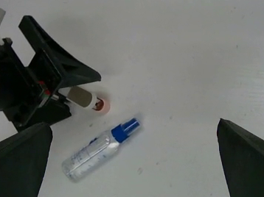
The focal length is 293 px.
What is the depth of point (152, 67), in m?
0.432
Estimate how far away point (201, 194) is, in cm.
35.3
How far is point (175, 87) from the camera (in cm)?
40.7
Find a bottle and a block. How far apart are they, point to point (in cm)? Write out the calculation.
Bottle: at (99, 150), depth ≈ 39.7 cm
Block: at (84, 98), depth ≈ 42.0 cm
Offset across the image ≈ 7.5 cm
Depth offset = 42.0 - 39.7 = 2.3 cm
Distance = sqrt(offset across the image^2 + depth offset^2) = sqrt(7.5^2 + 2.3^2) = 7.8 cm
